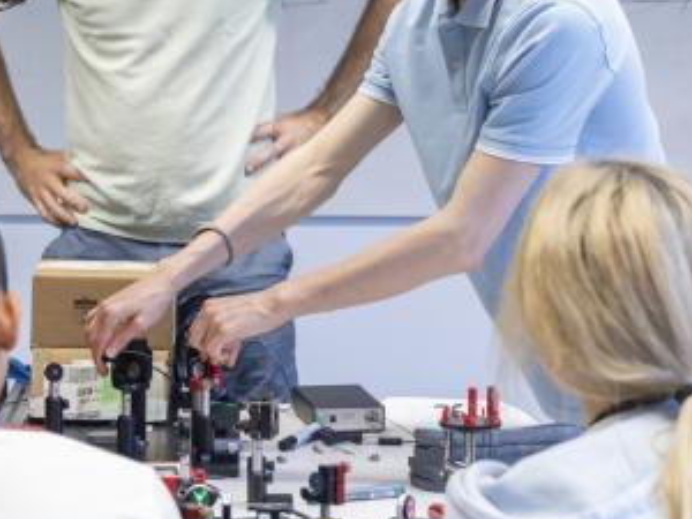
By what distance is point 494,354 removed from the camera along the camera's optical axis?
1.73 m

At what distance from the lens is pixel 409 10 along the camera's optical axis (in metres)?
2.93

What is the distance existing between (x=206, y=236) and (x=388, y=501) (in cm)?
56

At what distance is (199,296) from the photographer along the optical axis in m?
3.29

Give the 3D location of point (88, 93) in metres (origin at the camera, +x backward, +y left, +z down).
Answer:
(-3.62, 0.53, -0.34)

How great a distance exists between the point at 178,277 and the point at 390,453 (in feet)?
1.45

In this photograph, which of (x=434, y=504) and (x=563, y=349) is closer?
(x=563, y=349)

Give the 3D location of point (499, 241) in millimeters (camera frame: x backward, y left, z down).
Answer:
(-2804, -239, -29)

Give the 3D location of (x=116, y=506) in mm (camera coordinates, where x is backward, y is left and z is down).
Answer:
(-1465, 188, 202)

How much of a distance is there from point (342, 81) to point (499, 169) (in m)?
1.25

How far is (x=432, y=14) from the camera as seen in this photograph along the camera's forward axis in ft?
9.42

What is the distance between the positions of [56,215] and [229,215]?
0.75 metres

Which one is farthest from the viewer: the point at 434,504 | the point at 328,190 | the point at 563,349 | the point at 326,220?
the point at 326,220

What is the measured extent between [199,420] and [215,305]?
18 cm

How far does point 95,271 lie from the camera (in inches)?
119

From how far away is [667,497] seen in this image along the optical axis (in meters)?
1.42

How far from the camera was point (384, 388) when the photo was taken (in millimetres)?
4724

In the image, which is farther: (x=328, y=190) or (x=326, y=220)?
(x=326, y=220)

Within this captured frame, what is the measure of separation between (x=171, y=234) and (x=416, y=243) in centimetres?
97

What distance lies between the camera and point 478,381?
4788 millimetres

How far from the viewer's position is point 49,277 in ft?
9.82

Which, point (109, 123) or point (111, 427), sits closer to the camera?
point (111, 427)

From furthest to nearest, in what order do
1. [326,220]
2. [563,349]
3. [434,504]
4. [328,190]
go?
[326,220]
[328,190]
[434,504]
[563,349]
